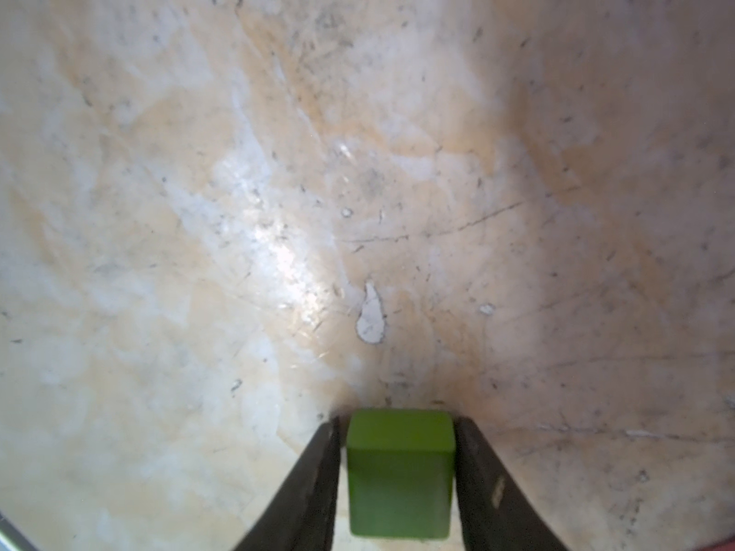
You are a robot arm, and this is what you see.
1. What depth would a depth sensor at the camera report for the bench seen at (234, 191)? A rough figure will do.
9 centimeters
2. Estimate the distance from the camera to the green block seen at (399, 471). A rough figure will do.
9 centimeters
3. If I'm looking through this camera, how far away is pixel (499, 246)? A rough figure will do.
8 centimeters
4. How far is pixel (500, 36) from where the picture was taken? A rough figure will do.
7 centimeters
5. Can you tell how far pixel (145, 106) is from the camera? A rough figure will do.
8 centimeters
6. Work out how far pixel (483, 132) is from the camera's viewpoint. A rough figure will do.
7 centimeters
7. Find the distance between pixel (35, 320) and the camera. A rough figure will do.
10 centimeters
